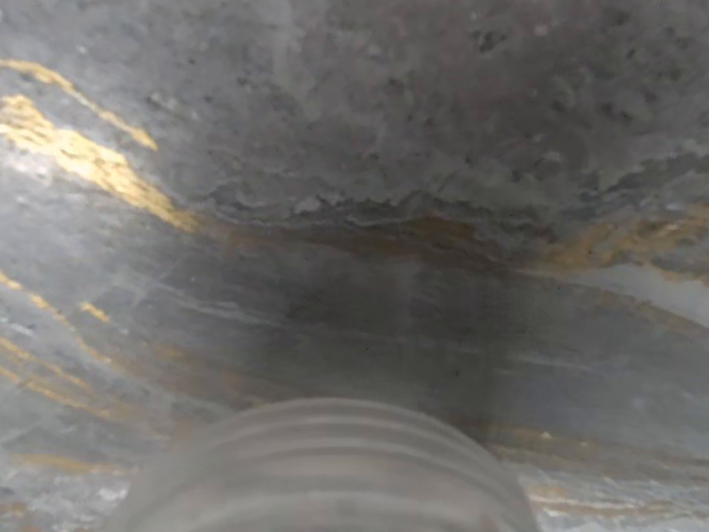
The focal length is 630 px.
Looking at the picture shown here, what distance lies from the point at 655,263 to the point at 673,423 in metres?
0.031

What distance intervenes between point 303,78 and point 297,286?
0.101ft

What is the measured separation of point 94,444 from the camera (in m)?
0.114

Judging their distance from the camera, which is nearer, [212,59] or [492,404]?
[212,59]

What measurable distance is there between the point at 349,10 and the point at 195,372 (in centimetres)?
6.0

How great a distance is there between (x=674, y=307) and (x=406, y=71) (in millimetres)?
58

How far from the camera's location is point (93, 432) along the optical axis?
0.113 meters

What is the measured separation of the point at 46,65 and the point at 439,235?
6.1 centimetres

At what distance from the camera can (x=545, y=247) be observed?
0.100 m

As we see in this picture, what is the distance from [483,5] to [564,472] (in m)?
0.080

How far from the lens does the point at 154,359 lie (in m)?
0.107

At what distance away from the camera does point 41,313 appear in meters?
0.102

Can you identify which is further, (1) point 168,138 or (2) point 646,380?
(2) point 646,380

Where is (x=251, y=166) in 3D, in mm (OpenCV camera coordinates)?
(-16, -14, 93)

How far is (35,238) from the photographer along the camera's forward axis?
0.097 meters

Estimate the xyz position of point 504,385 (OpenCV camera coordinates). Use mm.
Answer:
(26, 19, 111)

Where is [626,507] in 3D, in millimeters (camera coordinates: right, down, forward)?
(52, 44, 124)

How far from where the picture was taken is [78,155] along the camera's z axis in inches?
3.61

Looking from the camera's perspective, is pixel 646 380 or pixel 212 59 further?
pixel 646 380

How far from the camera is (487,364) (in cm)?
10.9

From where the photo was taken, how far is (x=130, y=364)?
4.22 inches
